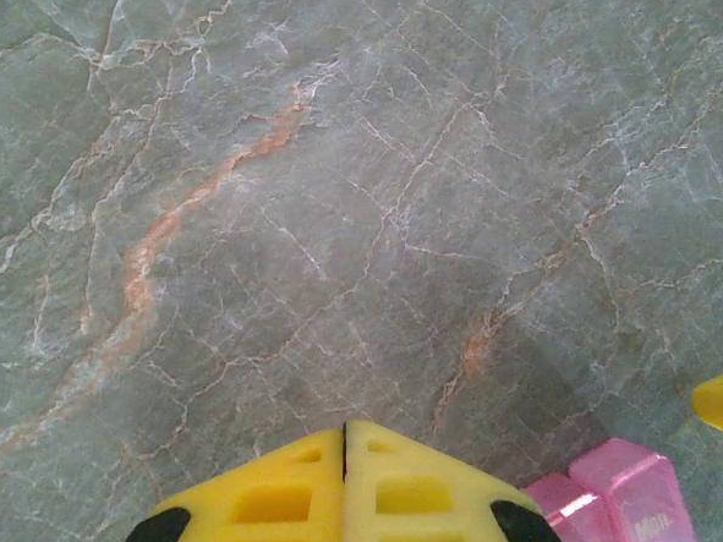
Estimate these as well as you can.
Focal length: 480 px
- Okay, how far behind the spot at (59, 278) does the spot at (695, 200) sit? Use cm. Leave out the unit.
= 6.6
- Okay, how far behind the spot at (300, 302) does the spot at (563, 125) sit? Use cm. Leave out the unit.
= 2.8
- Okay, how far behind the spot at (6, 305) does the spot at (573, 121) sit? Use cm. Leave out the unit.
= 5.3
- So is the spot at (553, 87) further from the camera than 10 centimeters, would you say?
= Yes.
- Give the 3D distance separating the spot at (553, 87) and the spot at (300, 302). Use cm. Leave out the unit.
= 12.3
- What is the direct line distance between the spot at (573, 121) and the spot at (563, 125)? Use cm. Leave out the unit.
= 0.5
